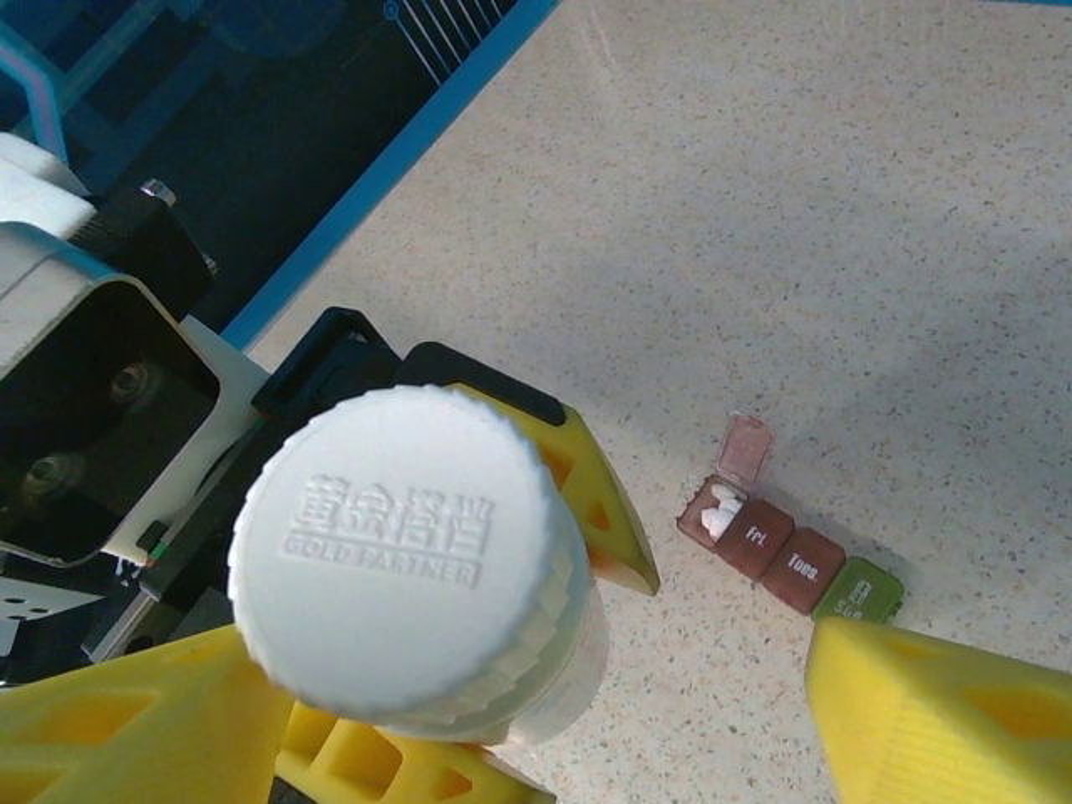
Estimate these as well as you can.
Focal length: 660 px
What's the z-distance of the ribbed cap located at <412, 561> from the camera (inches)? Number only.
3.0
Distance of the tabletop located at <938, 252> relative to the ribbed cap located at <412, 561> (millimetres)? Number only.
434
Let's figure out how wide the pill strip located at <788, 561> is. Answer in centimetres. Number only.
4.0
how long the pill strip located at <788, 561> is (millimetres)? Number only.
113
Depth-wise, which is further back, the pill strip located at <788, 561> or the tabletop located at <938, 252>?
tabletop
